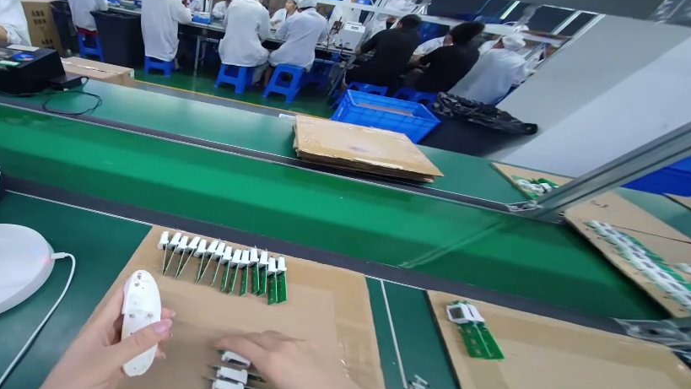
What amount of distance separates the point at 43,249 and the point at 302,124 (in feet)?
2.484

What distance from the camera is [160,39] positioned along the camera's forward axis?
2.571 metres

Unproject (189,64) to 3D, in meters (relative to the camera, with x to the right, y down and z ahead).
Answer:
(-2.188, -2.650, 3.445)

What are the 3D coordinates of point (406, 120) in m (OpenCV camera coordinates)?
(0.343, -0.622, 2.009)

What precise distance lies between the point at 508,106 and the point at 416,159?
2.138m

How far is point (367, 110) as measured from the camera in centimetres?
191.4

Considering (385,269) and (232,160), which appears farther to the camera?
(232,160)

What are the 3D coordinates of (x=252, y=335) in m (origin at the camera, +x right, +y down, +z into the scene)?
(-0.088, 0.194, 0.261)

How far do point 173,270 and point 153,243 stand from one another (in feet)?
0.212

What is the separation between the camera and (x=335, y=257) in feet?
1.621

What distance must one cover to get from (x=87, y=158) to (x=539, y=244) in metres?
1.080

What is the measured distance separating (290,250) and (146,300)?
251 millimetres

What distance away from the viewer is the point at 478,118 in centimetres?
206.5

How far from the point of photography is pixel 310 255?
466 mm

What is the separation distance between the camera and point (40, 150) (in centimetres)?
35.1

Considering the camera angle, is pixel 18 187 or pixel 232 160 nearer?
pixel 18 187

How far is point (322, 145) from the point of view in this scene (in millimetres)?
734

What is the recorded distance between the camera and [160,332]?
0.181 metres

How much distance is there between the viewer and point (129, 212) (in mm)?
358

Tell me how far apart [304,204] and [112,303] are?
44.1cm
